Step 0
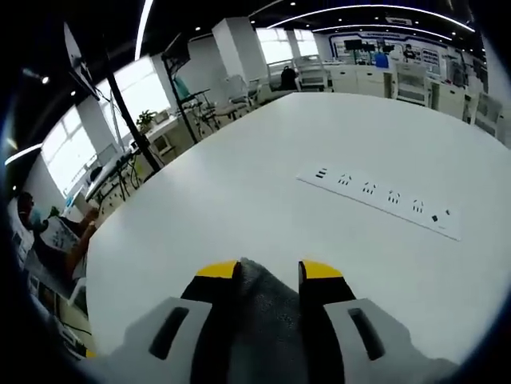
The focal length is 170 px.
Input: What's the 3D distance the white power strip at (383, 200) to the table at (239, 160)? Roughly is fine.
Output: about 307mm
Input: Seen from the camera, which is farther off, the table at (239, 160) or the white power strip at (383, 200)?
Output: the table
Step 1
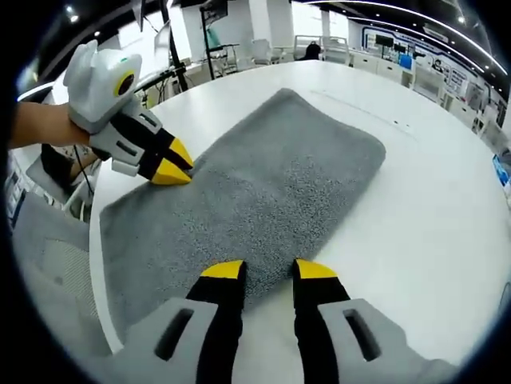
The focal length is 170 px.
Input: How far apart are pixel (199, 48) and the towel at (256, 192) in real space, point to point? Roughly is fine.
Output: about 4661mm
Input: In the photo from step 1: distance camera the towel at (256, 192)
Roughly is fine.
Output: about 154mm
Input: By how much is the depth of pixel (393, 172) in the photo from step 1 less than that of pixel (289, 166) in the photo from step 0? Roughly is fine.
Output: 143mm
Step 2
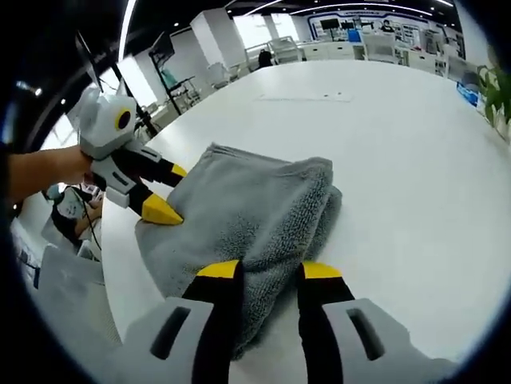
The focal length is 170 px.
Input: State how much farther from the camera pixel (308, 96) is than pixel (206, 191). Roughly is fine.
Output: about 180mm
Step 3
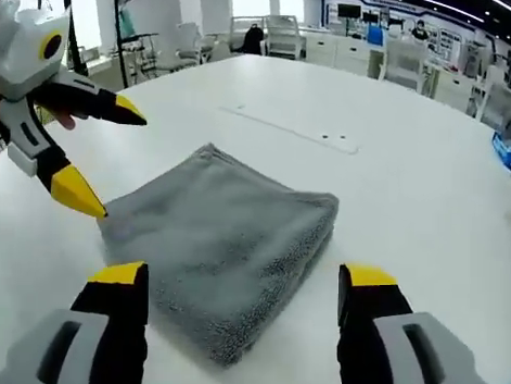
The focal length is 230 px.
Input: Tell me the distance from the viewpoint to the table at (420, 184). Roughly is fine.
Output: about 287mm
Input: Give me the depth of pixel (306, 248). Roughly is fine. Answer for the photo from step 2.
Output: about 106mm
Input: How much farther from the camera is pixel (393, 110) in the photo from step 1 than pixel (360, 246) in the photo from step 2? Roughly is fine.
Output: 182mm
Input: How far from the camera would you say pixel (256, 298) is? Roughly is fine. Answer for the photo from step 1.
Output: about 106mm
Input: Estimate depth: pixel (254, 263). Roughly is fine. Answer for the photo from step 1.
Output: about 119mm
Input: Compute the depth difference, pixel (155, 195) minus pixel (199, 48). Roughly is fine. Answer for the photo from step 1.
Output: about -2720mm
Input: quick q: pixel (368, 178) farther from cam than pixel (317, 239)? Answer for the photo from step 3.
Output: yes
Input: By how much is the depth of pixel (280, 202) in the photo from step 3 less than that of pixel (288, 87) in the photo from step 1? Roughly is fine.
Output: 197mm
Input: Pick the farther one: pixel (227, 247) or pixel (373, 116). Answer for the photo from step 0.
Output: pixel (373, 116)
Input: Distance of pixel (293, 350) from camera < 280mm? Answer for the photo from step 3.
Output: yes
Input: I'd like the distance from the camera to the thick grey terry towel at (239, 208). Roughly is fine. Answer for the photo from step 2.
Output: about 137mm
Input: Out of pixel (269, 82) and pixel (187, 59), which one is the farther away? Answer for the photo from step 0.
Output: pixel (269, 82)
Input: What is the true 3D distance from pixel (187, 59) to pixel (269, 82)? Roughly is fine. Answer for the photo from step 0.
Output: about 1573mm
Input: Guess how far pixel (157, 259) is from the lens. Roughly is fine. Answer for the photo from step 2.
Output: about 129mm
